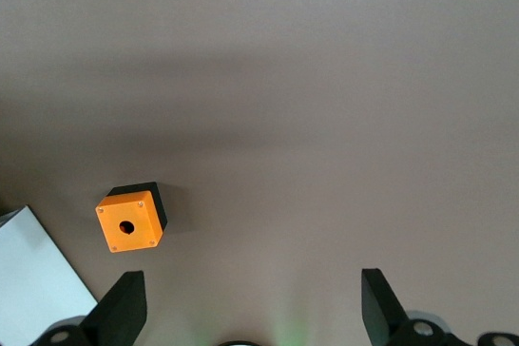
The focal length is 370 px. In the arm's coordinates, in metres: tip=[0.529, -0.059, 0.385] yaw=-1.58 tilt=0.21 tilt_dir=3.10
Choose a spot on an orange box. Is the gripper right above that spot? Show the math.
Orange box: pixel (130, 213)
Spot straight below the gripper: (268, 97)
Error right in the image ≈ -0.201 m
Error up in the image ≈ -0.153 m
Image right, in the arm's axes = (cos(yaw), sin(yaw)) = (cos(-1.58), sin(-1.58)) = (-0.009, -1.000)
Image up, in the arm's axes = (-sin(yaw), cos(yaw)) = (1.000, -0.009)
Move = error right · image right + error up · image up = -0.201 · (-0.009, -1.000) + (-0.153) · (1.000, -0.009) = (-0.151, 0.202) m
Goal = tip + move = (0.529, -0.059) + (-0.151, 0.202) = (0.378, 0.143) m
Distance to move = √((-0.151)² + 0.202²) = 0.252 m
Lined up (within 0.02 m)? 0.252 ≥ 0.02, so no
